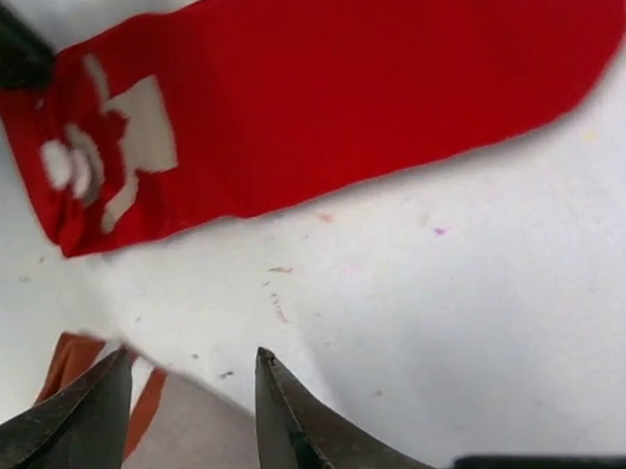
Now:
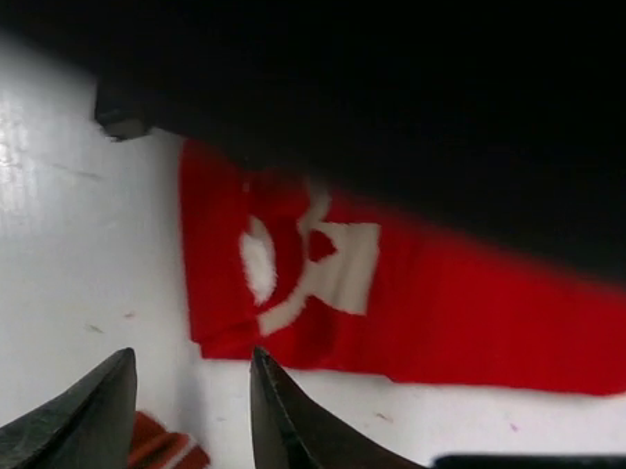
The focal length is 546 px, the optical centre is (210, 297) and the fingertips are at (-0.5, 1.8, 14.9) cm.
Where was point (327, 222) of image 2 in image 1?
[113, 97]
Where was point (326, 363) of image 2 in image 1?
[169, 225]
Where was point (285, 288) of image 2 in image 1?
[118, 173]
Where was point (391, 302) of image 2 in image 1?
[197, 140]
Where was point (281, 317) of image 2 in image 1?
[125, 200]
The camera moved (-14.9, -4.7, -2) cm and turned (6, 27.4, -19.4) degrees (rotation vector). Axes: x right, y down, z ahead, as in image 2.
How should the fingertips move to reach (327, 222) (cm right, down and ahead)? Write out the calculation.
Match in image 1: (113, 97)
Lens distortion: small
With the camera's turn undone = (113, 97) rotated by (-6, -27.4, 19.4) degrees = (-108, 56)
Shift in x = -108 − 327 = -435 px
Pixels from centre = -108 − 210 = -318 px
Depth = (focal length × move right − pixels from centre × move ahead) ÷ shift = (546 × (-14.9) − (-318) × (-2)) ÷ (-435) = (-8135.4 − 636) ÷ (-435) = -8771.4 ÷ (-435) = 20.2 cm
Right of the camera = (x − centre x) × depth ÷ focal length = (327 − 210) × 20.2 ÷ 546 = 4.3 cm
Down from the camera = (y − centre y) × depth ÷ focal length = (222 − 297) × 20.2 ÷ 546 = -2.8 cm
Offset = (right, down, depth) − fingertips = (4.3, -2.8, 20.2) − (-0.5, 1.8, 14.9) = (4.8, -4.6, 5.3) cm
Is that point where the fingertips would close? no
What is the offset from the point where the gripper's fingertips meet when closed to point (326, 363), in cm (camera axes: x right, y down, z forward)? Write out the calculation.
Match in image 1: (169, 225)
Lens distortion: small
With the camera's turn undone = (169, 225) rotated by (-6, -27.4, 19.4) degrees = (-97, 216)
Shift in x = -97 − 326 = -423 px
Pixels from centre = -97 − 210 = -307 px
Depth = (focal length × move right − pixels from centre × move ahead) ÷ shift = (546 × (-14.9) − (-307) × (-2)) ÷ (-423) = (-8135.4 − 614) ÷ (-423) = -8749.4 ÷ (-423) = 20.7 cm
Right of the camera = (x − centre x) × depth ÷ focal length = (326 − 210) × 20.7 ÷ 546 = 4.4 cm
Down from the camera = (y − centre y) × depth ÷ focal length = (363 − 297) × 20.7 ÷ 546 = 2.5 cm
Offset = (right, down, depth) − fingertips = (4.4, 2.5, 20.7) − (-0.5, 1.8, 14.9) = (4.9, 0.7, 5.8) cm
Is that point where the fingertips would close? no
